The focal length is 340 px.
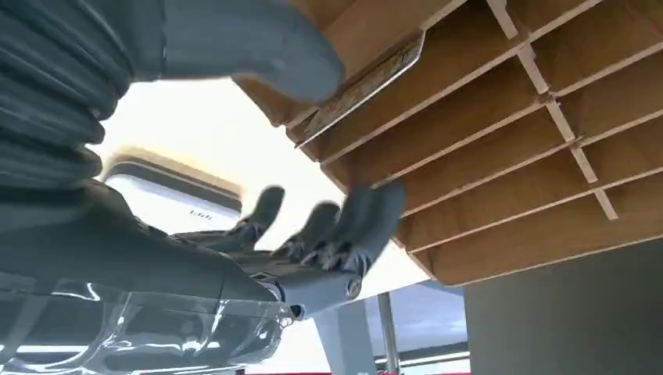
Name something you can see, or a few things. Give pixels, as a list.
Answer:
- card (367, 82)

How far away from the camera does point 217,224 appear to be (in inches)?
14.17
